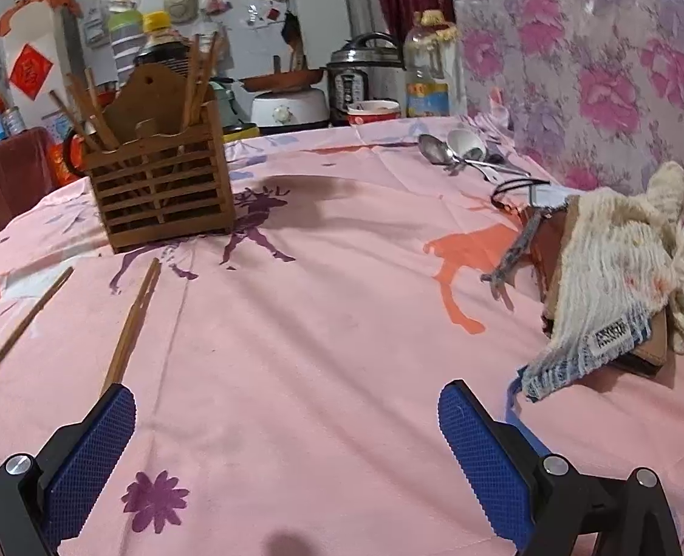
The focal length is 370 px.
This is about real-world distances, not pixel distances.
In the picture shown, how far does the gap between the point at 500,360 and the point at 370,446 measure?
0.087 meters

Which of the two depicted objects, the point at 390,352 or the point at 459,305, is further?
the point at 459,305

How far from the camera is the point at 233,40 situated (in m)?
2.097

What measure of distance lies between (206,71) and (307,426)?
302 mm

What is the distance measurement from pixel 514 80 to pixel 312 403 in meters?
0.651

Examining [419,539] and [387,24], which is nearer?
[419,539]

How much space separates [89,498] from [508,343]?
207mm

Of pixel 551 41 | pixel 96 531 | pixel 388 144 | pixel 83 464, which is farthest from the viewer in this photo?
pixel 388 144

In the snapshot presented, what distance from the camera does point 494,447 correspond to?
3.11 inches

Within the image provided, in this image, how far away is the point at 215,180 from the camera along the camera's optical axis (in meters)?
0.349

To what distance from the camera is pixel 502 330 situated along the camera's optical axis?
8.20 inches

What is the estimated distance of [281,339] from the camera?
0.716ft

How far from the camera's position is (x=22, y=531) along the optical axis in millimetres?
36

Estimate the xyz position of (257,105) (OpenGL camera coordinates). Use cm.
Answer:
(-22.2, 48.4, -94.8)

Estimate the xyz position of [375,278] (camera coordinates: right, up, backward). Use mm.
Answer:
(24, 0, -266)

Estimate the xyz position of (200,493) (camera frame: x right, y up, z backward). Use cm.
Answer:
(-5.7, -9.2, -13.1)

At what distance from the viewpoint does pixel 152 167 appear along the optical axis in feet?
1.071

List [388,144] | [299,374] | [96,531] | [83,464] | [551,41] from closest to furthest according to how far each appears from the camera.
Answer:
[83,464] → [96,531] → [299,374] → [551,41] → [388,144]

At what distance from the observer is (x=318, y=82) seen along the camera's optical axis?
0.958 metres

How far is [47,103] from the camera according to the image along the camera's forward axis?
1.749 meters

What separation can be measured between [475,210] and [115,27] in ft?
7.942

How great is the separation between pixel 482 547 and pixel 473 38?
0.804m

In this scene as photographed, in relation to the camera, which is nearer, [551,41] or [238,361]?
[238,361]
